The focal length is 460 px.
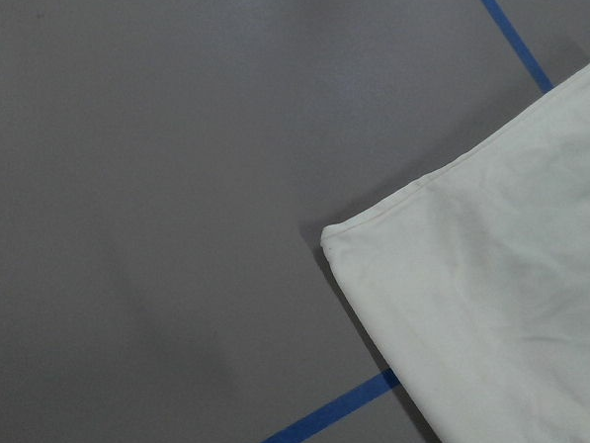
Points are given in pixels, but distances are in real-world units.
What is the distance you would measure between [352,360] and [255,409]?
58 millimetres

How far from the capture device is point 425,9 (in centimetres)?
31.1

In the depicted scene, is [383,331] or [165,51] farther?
[165,51]

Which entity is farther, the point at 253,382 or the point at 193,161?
the point at 193,161

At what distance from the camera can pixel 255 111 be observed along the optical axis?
28.0 cm

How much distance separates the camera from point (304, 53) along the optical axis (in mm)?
293

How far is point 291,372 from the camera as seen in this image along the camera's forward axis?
0.809 feet

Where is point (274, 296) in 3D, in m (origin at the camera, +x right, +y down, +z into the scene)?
(-0.011, 0.041, 0.255)

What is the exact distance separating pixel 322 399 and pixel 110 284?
0.424ft

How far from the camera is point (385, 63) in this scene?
0.298 m

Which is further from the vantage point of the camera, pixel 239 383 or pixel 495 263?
pixel 495 263

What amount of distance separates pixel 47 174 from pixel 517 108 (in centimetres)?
29.2

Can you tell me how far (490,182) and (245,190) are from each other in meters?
0.152

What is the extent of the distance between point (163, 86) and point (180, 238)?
95mm

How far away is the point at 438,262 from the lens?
0.270 metres

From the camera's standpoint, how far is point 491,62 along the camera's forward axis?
12.09 inches

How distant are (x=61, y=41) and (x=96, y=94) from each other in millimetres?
42

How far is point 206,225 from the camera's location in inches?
10.24

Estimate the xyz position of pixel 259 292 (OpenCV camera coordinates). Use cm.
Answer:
(-2.0, 3.9, 25.4)

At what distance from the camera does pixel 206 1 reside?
0.965ft

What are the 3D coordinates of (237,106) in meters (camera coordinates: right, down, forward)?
(-0.035, -0.070, 0.279)

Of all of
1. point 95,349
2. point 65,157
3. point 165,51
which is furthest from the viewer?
point 165,51

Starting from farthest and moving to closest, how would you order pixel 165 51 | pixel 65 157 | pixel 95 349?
1. pixel 165 51
2. pixel 65 157
3. pixel 95 349
